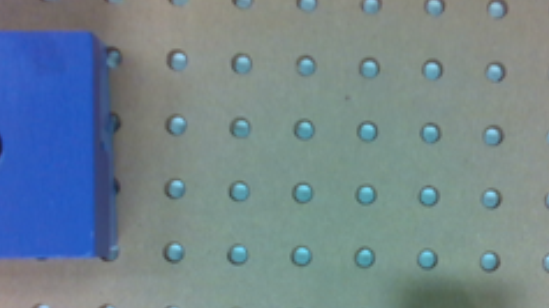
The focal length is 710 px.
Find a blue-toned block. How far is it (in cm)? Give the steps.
Location: (35, 191)
Edges: (38, 33), (38, 255)
Apparent size = 255 − 33 = 222 px
True size ≈ 7.8 cm
Depth = focal length × true size ÷ apparent size = 710 × 7.8 ÷ 222 = 24.9 cm
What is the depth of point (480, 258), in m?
0.29
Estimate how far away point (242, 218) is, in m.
0.28
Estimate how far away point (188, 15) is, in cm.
28.2
